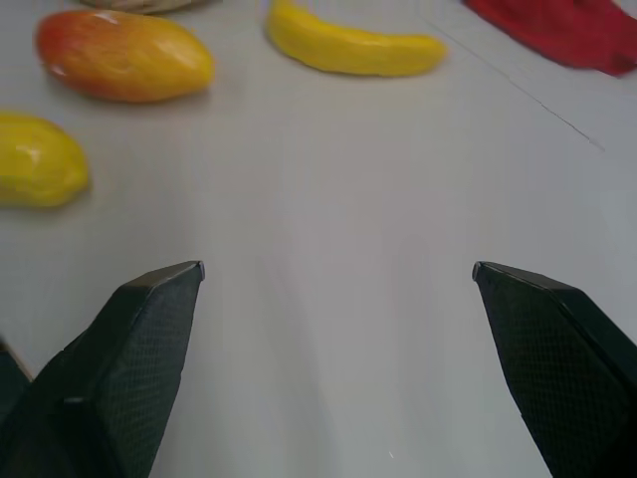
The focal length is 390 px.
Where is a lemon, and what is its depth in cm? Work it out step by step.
Pixel: (37, 161)
Opposite edges: (44, 119), (44, 207)
Size in the image = 207 − 119 = 88 px
Actual size ≈ 4.5 cm
Depth = focal length × actual size / size in the image = 390 × 4.5 / 88 = 19.9 cm
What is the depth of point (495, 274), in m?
0.093
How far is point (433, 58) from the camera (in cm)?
32.6
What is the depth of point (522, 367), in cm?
8.0
